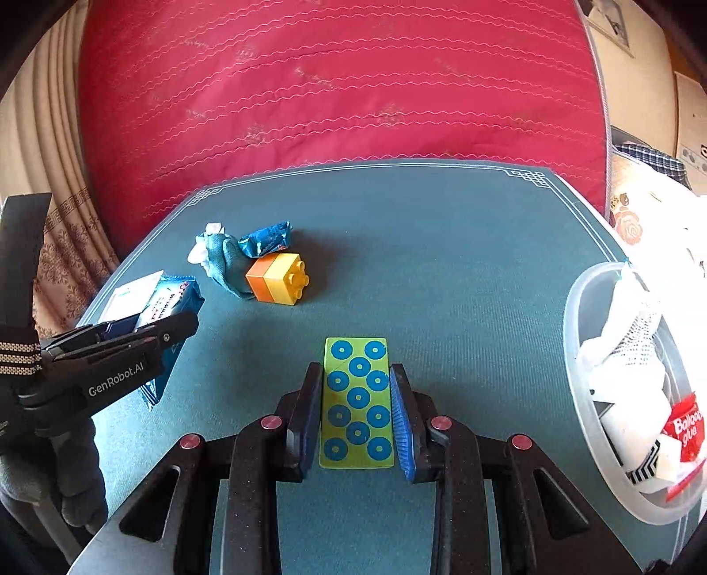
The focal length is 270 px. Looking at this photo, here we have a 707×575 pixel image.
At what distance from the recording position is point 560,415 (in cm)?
12.3

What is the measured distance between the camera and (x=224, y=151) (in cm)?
55.2

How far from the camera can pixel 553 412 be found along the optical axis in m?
0.13

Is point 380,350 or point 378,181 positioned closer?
point 380,350

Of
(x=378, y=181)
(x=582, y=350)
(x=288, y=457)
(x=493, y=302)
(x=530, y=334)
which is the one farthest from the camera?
(x=378, y=181)

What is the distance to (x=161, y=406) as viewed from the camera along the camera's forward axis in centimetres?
16.7

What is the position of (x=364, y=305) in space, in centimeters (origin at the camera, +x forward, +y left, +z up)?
(21.5, -0.9, -0.4)

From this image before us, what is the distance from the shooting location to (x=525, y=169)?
15.20 inches

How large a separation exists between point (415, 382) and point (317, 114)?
59.0 cm

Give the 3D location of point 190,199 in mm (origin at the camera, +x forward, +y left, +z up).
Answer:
(501, 366, 227)

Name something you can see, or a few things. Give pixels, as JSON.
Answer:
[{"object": "clear plastic container", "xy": [579, 318]}]

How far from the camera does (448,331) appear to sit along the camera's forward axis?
0.19 metres

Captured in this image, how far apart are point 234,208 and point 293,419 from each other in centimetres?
41.5

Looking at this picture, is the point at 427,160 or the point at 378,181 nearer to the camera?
the point at 378,181

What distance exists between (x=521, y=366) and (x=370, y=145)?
1.768 feet

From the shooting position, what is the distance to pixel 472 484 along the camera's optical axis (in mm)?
49

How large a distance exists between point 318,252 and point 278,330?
4.00 inches

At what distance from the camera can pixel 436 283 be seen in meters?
0.22
